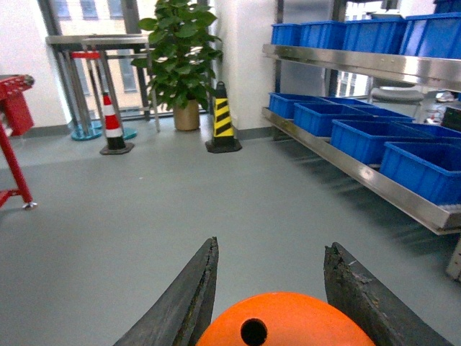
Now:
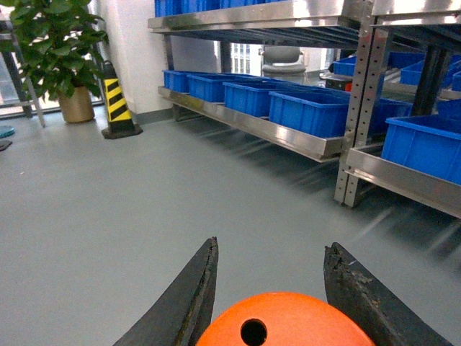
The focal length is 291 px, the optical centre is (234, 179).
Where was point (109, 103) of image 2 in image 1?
[217, 119]
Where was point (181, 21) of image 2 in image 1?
[298, 53]
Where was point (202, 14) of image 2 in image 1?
[322, 51]
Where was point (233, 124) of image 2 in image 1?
[337, 164]
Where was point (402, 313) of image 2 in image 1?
on the gripper
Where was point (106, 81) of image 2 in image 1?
[217, 100]
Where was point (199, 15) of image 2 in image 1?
[319, 52]
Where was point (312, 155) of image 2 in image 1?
[427, 223]
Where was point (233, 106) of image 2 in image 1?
[339, 146]
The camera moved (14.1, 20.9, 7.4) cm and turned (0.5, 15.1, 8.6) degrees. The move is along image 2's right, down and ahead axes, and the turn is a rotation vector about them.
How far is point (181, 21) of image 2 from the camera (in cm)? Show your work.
Match in image 1: (298, 53)
Lens distortion: small
Without the rotation = (298, 53) rotated by (-0.5, -15.1, -8.6) degrees = (202, 55)
Parallax in y = 55 - 21 = 34 px
Pixels from centre = 55 - 179 = -124 px
Depth = (focal length * move down - pixels from centre * move ahead) / parallax = (291 * 20.9 - (-124) * 7.4) / 34 = (6081.9 - (-917.6)) / 34 = 6999.5 / 34 = 205.9 cm
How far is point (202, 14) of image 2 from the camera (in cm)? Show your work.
Match in image 1: (322, 51)
Lens distortion: small
Without the rotation = (322, 51) rotated by (-0.5, -15.1, -8.6) degrees = (224, 53)
Parallax in y = 53 - 14 = 39 px
Pixels from centre = 53 - 179 = -126 px
Depth = (focal length * move down - pixels from centre * move ahead) / parallax = (291 * 20.9 - (-126) * 7.4) / 39 = (6081.9 - (-932.4)) / 39 = 7014.3 / 39 = 179.9 cm
